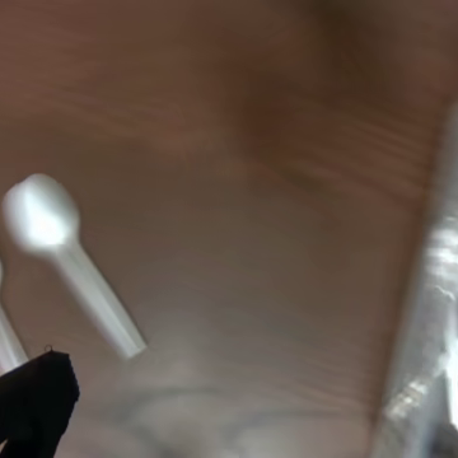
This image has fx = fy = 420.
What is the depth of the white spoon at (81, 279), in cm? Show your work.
Actual size: about 16.7 cm
Edge pixels: (20, 183), (130, 356)
Size in the image = sqrt((130 - 20)^2 + (356 - 183)^2) = 205 px
Depth = focal length * actual size / size in the image = 420 * 16.7 / 205 = 34.2 cm
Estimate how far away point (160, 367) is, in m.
0.336
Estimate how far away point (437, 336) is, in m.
0.346
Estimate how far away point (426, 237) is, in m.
0.350
